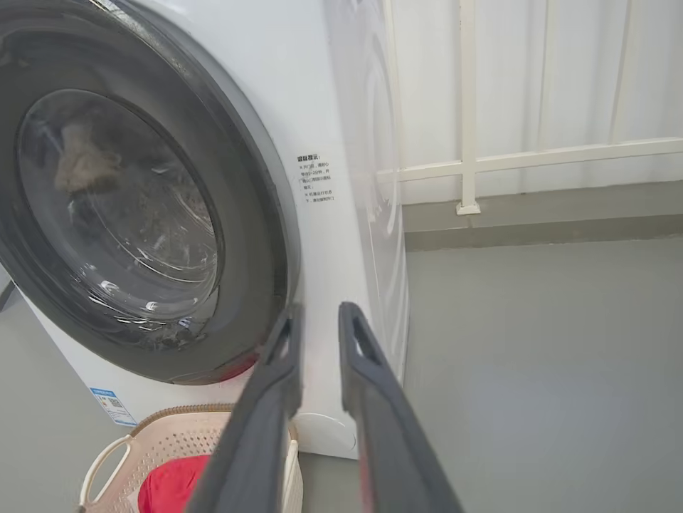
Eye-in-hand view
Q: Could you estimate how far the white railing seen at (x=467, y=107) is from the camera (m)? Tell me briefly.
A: Close to 0.906 meters.
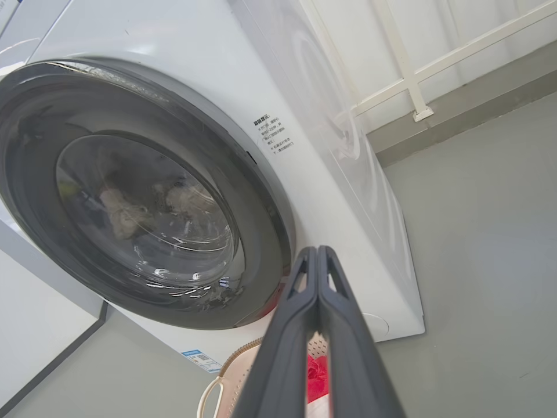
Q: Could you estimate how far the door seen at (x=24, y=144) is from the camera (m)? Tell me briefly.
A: Close to 0.373 meters.
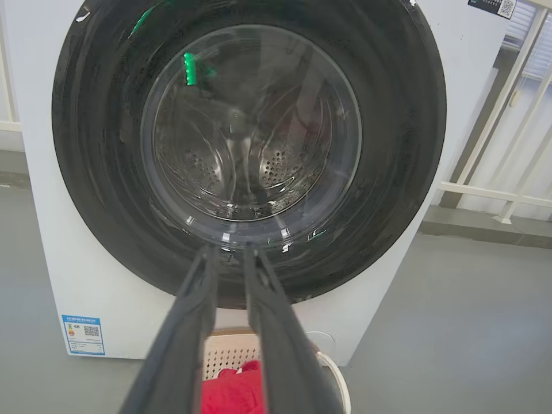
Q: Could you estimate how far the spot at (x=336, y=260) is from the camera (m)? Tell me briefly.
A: Close to 0.406 meters.
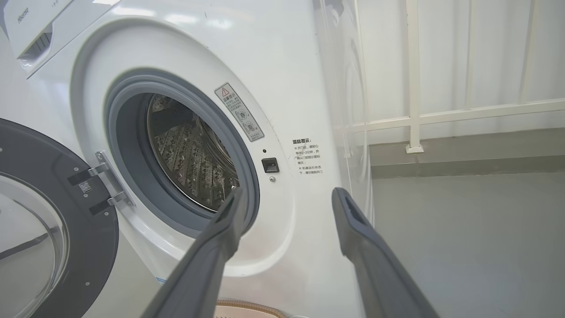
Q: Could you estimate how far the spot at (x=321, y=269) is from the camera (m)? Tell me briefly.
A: Close to 0.314 meters.
